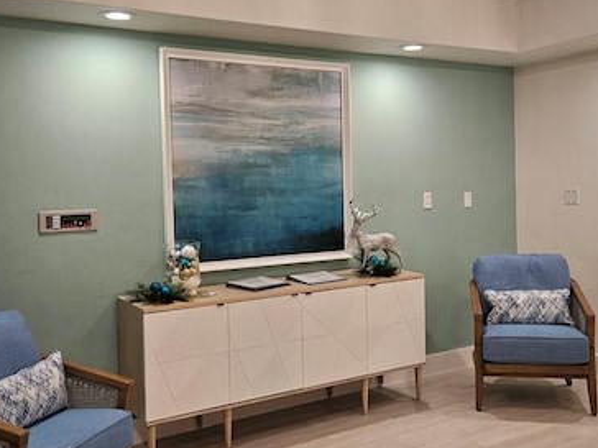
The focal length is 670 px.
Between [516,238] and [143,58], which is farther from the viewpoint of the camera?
[516,238]

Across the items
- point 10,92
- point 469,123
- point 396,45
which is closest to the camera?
point 10,92

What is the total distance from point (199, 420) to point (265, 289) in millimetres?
863

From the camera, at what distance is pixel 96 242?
356cm

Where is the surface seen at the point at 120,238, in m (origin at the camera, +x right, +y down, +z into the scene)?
(-0.95, 0.07, 3.63)

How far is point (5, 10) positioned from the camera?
315 cm

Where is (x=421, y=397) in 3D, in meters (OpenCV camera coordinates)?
(0.77, 1.09, 4.24)

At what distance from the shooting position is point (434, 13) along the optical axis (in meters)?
4.10

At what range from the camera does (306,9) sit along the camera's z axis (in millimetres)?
3644

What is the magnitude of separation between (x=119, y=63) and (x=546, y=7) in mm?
2720

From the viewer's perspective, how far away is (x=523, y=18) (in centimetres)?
445

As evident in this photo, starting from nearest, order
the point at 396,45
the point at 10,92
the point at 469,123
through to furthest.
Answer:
1. the point at 10,92
2. the point at 396,45
3. the point at 469,123

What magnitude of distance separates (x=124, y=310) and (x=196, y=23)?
155 cm

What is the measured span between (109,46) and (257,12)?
0.80 m

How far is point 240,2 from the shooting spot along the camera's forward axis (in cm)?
345

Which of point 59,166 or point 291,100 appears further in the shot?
point 291,100

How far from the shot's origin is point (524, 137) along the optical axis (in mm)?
5025

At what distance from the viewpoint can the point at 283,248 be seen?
4131 mm

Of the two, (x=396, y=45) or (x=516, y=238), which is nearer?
(x=396, y=45)

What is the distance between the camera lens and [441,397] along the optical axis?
425 cm

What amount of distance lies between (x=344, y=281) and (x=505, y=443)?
1213 mm

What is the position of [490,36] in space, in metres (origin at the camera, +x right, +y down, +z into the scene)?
(1.27, -1.24, 4.35)

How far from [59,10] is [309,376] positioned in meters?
2.29
